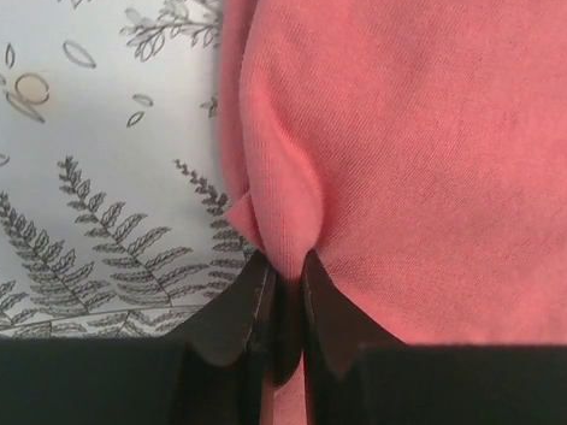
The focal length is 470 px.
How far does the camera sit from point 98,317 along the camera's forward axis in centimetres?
14.8

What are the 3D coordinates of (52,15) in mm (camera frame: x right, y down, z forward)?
(-53, -46, 108)

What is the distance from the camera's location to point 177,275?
148 mm

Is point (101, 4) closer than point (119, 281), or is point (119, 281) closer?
point (101, 4)

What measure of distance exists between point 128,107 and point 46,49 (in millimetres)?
22

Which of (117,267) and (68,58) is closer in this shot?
(68,58)

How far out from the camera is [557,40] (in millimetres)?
130

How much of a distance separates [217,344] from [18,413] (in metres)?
0.05

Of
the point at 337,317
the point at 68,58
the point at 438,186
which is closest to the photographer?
the point at 337,317

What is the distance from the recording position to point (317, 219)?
0.429 ft

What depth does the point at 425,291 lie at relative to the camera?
0.505ft

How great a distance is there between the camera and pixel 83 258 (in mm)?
138

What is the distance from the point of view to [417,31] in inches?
4.84

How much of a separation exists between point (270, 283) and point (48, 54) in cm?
7.6

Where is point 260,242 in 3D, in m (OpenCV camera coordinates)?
(-0.006, 0.008, 0.129)

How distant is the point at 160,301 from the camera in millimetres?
151

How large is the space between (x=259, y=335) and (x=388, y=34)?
0.08 metres

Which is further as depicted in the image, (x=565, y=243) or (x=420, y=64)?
(x=565, y=243)

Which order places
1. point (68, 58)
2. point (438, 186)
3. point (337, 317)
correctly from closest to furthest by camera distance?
point (337, 317)
point (68, 58)
point (438, 186)

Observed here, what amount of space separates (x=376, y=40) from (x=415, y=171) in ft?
0.12

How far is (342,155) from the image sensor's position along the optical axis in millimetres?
129

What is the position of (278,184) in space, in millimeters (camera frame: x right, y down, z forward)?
(-1, -7, 121)

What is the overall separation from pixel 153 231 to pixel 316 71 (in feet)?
0.21
